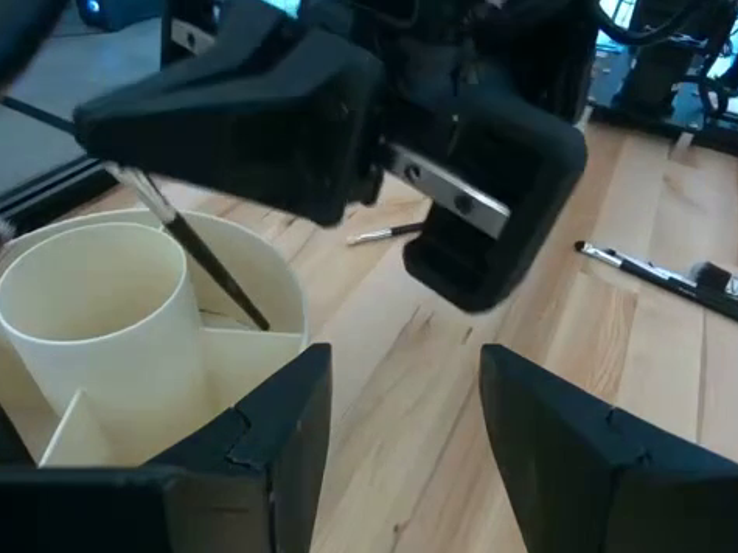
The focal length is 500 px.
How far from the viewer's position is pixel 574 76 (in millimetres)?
168

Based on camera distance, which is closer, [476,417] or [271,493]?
[271,493]

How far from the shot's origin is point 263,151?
15.1 centimetres

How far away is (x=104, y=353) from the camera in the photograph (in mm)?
148

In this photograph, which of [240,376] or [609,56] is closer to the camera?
[240,376]

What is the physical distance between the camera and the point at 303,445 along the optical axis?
0.076 meters

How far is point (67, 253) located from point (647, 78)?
583 mm

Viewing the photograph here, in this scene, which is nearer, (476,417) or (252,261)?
(252,261)

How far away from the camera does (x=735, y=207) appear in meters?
0.462

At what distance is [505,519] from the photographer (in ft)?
0.787

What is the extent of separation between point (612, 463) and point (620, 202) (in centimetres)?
44.7

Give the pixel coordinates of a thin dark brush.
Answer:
[208,261]

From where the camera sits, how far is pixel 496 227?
0.141m

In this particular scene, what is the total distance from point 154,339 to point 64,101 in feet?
8.664

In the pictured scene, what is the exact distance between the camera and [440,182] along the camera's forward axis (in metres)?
0.148

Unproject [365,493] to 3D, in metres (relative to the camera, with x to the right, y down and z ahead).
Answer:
(-0.002, 0.106, 0.244)

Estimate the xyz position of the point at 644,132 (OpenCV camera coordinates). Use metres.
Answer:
(0.305, -0.160, 0.561)

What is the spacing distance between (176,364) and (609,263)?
0.334 meters
